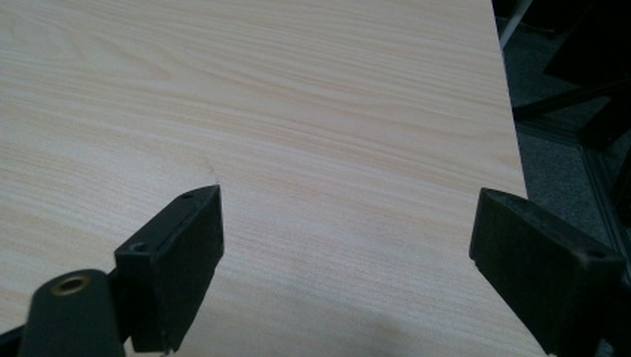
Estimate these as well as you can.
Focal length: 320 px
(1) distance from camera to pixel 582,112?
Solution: ~1.304 m
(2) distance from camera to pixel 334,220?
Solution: ~0.153 m
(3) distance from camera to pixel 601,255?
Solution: ~0.061 m
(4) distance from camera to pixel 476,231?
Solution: ~0.096 m
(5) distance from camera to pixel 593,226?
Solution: ~0.982 m
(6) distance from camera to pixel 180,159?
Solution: ~0.164 m
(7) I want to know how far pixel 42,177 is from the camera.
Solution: ~0.149 m
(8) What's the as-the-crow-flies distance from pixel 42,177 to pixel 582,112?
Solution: ~1.697 m
